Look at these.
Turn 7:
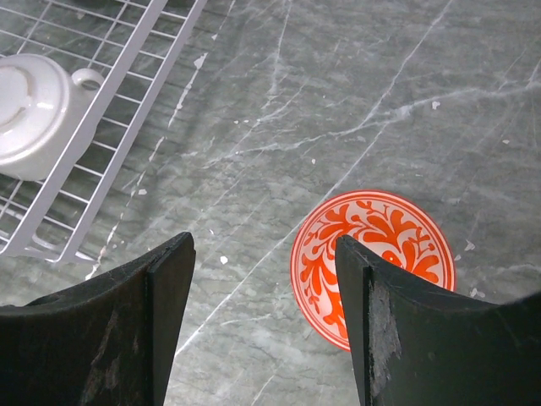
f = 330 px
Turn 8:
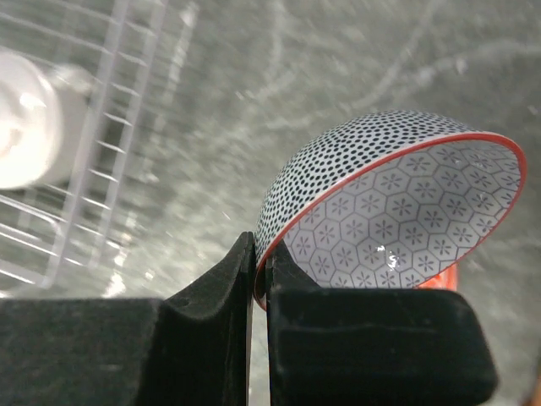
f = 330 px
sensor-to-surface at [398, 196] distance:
7 inches
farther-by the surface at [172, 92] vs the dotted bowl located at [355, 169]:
9 inches
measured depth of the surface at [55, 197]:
14 inches
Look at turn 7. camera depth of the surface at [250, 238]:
13 inches
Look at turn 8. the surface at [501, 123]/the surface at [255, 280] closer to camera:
the surface at [255, 280]
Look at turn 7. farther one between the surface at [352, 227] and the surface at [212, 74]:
the surface at [212, 74]
